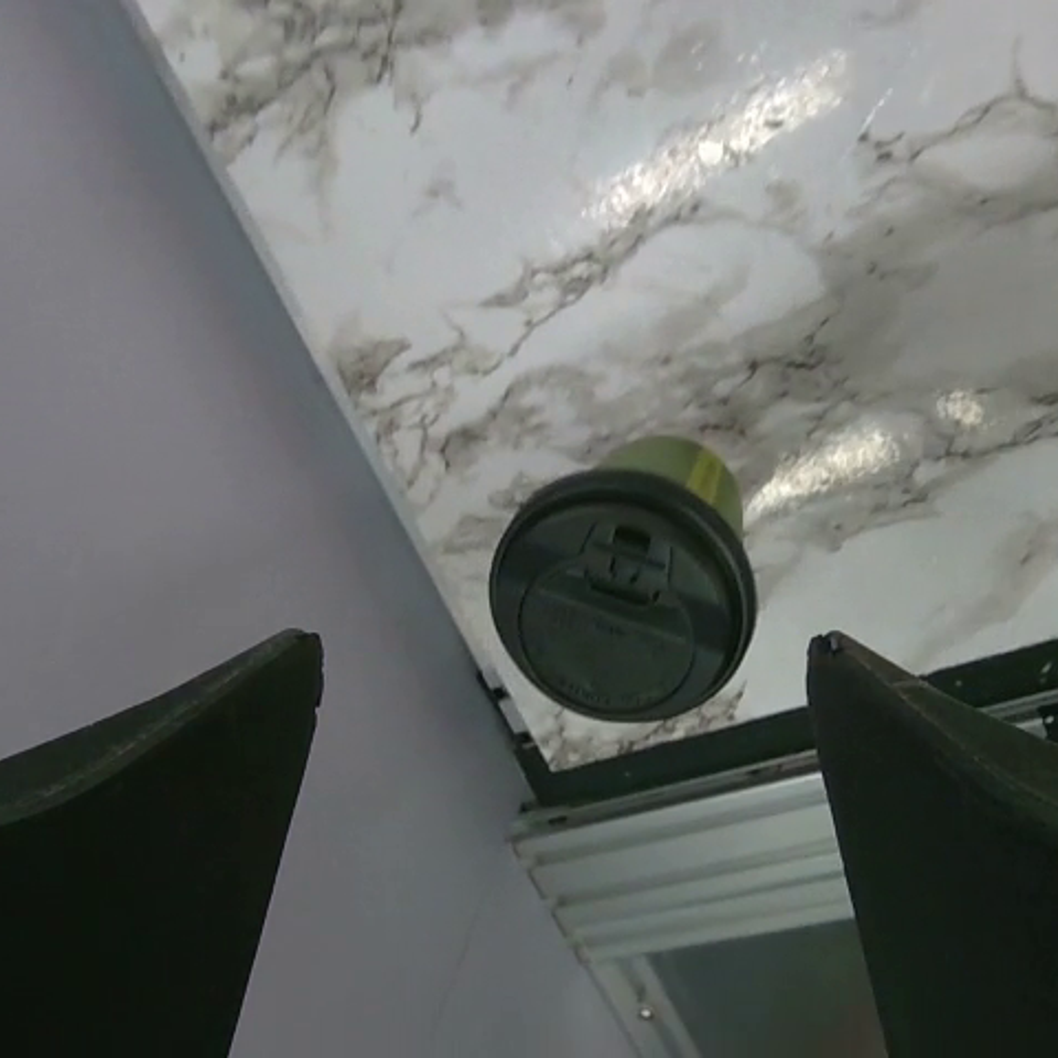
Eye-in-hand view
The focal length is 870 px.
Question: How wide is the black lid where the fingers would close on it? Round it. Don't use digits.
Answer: Nine centimetres

